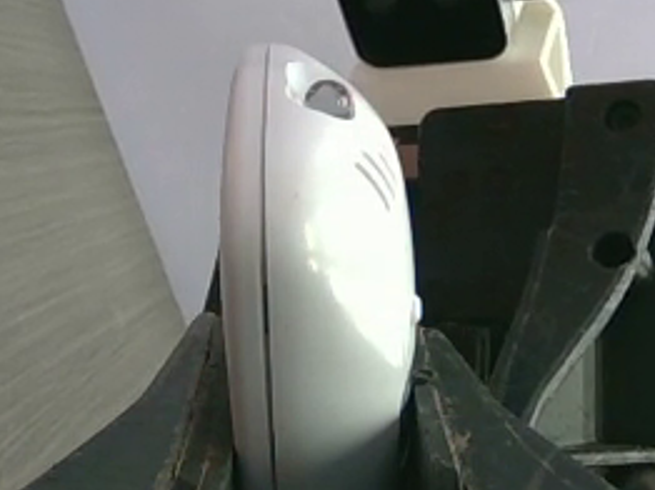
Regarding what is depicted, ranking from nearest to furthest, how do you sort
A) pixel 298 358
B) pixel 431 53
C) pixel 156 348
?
1. pixel 298 358
2. pixel 431 53
3. pixel 156 348

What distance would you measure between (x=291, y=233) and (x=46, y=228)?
505mm

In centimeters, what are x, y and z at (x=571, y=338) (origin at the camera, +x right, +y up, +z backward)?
(4.3, -1.6, -17.2)

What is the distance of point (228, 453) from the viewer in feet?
0.342

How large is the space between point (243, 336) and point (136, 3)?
2.341 feet

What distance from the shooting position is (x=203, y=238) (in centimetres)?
77.9

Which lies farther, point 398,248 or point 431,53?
point 431,53

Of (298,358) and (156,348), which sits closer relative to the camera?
(298,358)

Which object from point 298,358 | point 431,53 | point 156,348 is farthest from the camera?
point 156,348

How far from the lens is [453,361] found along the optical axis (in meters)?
0.126

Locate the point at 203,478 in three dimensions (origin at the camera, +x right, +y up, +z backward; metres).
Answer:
(-0.012, -0.022, -0.092)

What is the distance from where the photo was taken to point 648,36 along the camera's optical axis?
735mm

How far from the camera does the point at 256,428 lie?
9.6cm

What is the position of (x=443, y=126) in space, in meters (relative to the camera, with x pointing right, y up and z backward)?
(0.028, 0.028, -0.233)

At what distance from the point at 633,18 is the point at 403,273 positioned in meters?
0.693

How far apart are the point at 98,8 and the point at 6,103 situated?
8.54 inches

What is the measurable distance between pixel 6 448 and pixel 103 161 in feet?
1.001

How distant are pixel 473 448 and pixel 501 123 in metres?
0.144

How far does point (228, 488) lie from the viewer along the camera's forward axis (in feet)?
0.333

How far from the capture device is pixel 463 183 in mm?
228

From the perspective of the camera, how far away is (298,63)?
10.8cm

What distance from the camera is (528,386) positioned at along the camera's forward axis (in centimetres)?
16.4
